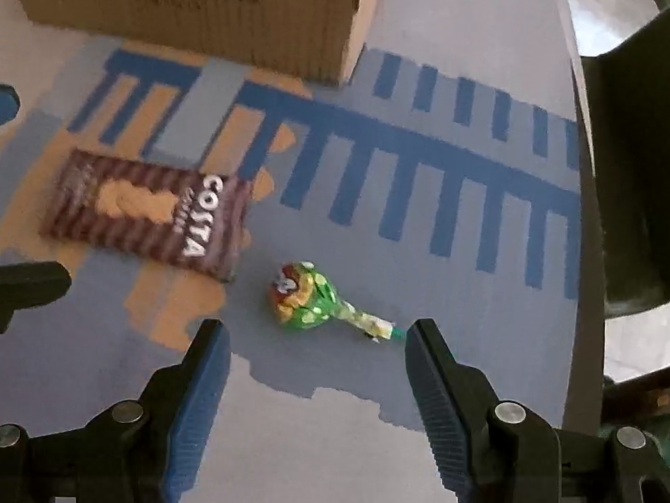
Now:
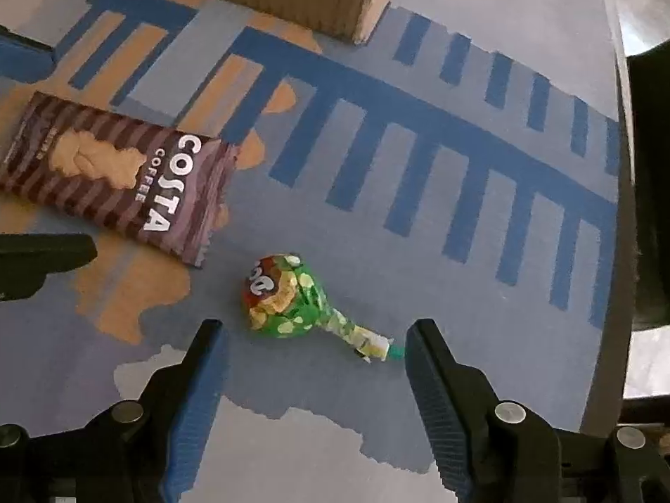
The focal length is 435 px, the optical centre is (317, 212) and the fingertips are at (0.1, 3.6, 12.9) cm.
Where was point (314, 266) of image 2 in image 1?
[324, 269]
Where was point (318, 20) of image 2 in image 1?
[307, 69]
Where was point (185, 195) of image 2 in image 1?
[214, 225]
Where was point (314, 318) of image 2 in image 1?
[329, 309]
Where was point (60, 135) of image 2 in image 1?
[101, 184]
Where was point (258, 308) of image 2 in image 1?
[285, 304]
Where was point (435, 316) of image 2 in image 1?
[432, 312]
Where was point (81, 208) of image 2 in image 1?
[128, 243]
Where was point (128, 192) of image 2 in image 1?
[167, 226]
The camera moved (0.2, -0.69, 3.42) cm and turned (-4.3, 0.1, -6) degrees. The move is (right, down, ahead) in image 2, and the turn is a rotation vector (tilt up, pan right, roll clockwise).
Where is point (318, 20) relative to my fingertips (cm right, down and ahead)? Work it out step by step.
In image 1: (307, 69)
Lens distortion: too large to triangulate
Depth by eye: about 17.3 cm
Right of the camera: about 0.0 cm
Down from the camera: about -8.2 cm
From the fingertips = (right, down, depth) - fingertips = (0.0, -8.2, 17.3) - (0.1, 3.6, 12.9) = (-0.1, -11.8, 4.4) cm
Would the fingertips close on that exact spot? no
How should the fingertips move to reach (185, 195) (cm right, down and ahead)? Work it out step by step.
In image 1: (214, 225)
Lens distortion: too large to triangulate
Depth by eye: about 13.9 cm
Right of the camera: about -4.4 cm
Down from the camera: about -0.6 cm
From the fingertips = (right, down, depth) - fingertips = (-4.4, -0.6, 13.9) - (0.1, 3.6, 12.9) = (-4.5, -4.2, 1.0) cm
Would the fingertips close on that exact spot? no
